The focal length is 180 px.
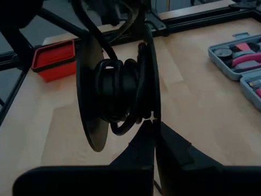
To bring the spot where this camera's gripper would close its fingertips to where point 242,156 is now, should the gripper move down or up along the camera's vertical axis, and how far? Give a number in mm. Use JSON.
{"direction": "down", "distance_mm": 69}

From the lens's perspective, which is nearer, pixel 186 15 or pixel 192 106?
pixel 192 106

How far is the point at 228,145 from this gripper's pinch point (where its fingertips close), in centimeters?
22.3

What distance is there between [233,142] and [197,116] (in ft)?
0.24

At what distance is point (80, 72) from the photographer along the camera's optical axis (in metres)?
0.10

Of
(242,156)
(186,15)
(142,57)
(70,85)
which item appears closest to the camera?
(142,57)

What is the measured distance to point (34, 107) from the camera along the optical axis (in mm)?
423

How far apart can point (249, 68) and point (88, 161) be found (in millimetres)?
370

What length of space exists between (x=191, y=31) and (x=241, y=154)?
414 millimetres

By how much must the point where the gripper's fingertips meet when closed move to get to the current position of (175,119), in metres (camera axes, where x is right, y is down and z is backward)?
(0.068, 0.021, -0.217)

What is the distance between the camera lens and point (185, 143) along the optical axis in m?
0.07

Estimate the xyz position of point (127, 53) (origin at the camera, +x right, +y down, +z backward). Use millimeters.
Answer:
(-10, -128, -519)

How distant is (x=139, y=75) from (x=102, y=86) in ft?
0.07

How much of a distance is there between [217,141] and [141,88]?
0.781 feet

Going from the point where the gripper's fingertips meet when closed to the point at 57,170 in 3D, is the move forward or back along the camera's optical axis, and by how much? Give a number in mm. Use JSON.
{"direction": "back", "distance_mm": 73}

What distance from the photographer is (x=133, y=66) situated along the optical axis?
108 millimetres

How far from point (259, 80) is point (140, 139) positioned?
35.5 centimetres

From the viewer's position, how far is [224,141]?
27.8 centimetres

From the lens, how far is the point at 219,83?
371mm

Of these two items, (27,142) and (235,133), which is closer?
(235,133)

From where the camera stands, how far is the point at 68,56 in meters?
0.51

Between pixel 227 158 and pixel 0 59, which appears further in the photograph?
pixel 0 59

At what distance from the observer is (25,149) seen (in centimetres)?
34.1

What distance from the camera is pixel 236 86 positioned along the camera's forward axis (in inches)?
13.95

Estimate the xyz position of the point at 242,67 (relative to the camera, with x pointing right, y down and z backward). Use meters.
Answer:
(0.240, -0.064, -0.364)

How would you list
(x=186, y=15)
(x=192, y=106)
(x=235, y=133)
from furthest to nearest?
(x=186, y=15) > (x=192, y=106) > (x=235, y=133)

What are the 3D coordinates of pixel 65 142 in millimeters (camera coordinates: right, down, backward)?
(-121, 83, -335)
